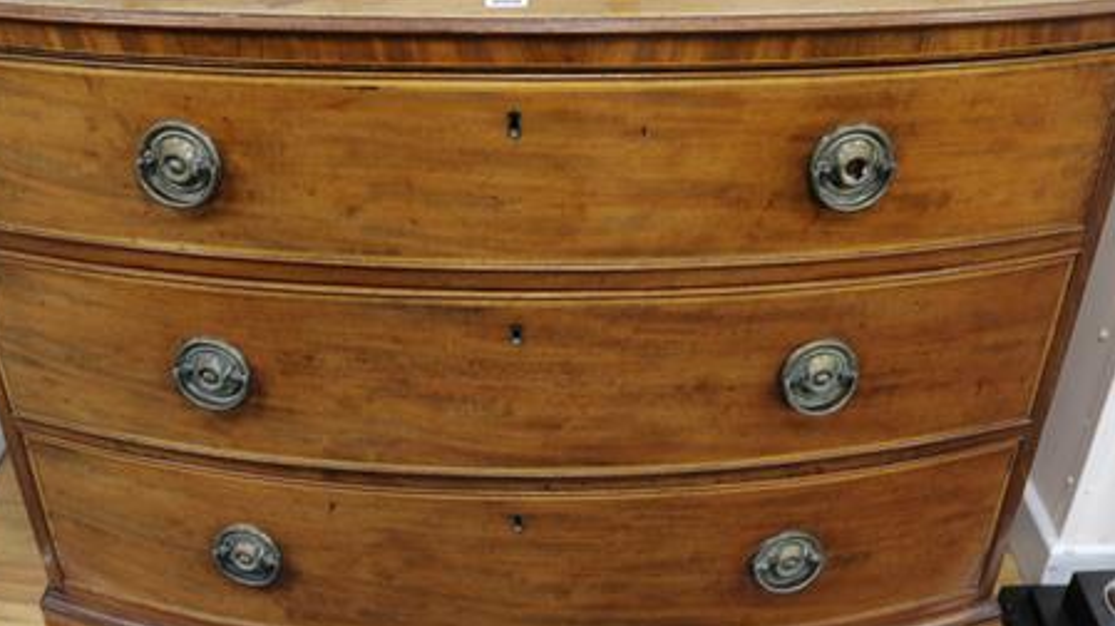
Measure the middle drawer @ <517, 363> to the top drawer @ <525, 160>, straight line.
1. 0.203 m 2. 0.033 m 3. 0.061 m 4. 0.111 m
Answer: 1.
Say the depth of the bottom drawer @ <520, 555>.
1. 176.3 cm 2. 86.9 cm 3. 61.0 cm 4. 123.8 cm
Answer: 1.
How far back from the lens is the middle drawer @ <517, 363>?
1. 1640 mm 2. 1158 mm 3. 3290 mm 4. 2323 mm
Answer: 1.
